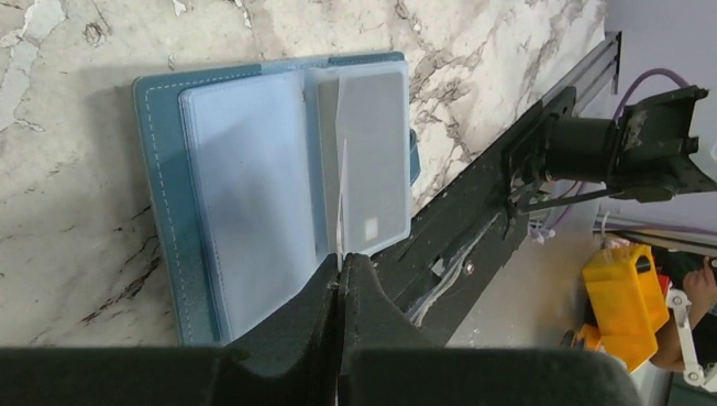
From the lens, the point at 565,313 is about 0.710 metres away.
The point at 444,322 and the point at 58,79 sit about 0.303 metres from each other.
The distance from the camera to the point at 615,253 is 0.759 metres.
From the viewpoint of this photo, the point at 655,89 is 0.665 metres away.
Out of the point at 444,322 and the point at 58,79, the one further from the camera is the point at 444,322.
